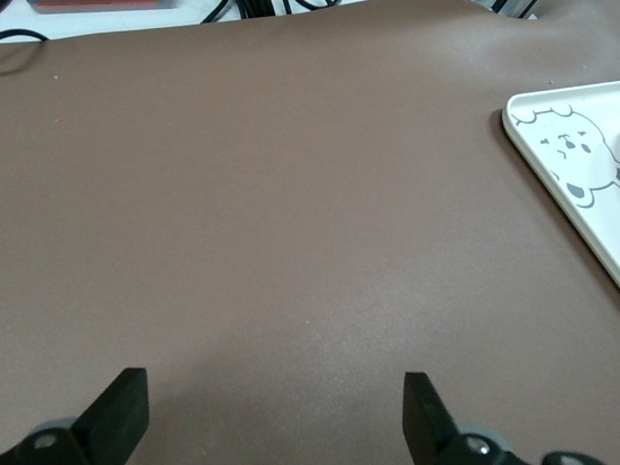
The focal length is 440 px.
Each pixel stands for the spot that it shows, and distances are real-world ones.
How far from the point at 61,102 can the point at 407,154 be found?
224 millimetres

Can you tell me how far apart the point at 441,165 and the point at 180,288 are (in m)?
0.21

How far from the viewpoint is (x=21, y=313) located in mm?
188

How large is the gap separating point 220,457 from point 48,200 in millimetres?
150

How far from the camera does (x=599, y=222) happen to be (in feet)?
1.12

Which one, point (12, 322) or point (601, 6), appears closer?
point (12, 322)

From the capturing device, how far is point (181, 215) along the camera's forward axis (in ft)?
0.77

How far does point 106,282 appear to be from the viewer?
206mm

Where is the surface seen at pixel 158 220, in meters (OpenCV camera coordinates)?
(-0.080, -0.006, 0.230)

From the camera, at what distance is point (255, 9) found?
34.4 centimetres

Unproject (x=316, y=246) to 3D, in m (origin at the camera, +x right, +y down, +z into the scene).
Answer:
(0.003, 0.008, 0.252)

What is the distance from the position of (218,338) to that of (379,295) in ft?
0.31

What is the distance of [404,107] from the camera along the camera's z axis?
34.0 centimetres

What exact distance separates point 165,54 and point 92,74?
50 mm

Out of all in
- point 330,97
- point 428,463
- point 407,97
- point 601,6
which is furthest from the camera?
point 601,6

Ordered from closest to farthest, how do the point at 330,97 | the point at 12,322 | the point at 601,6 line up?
the point at 12,322, the point at 330,97, the point at 601,6

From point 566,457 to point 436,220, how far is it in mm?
202

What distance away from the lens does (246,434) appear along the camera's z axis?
19.3 cm

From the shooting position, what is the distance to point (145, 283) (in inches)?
8.32

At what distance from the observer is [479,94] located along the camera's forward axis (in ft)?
1.25

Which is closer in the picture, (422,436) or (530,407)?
(422,436)

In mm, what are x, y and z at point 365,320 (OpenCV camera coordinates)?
(30, 48, 239)

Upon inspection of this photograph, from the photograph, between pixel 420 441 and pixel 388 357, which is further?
pixel 388 357
